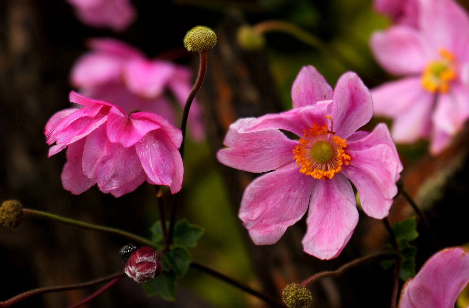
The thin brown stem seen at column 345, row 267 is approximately 0.2 cm in width.
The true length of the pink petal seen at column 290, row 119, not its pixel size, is 2.8 cm.
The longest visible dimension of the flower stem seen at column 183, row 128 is 5.9 cm.
